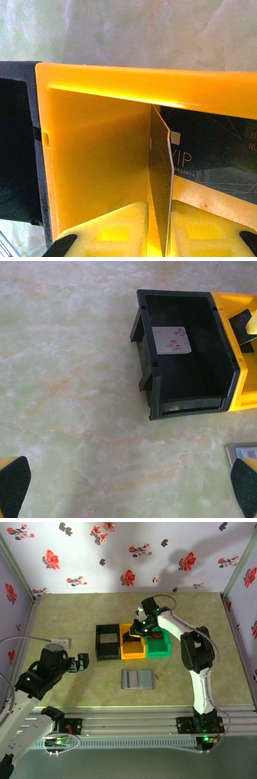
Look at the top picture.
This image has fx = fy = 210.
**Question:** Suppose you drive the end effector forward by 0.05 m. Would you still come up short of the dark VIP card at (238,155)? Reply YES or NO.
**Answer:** NO

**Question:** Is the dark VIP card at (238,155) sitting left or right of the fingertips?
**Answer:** Right

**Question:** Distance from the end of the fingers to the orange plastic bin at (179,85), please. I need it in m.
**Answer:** Approx. 0.062 m

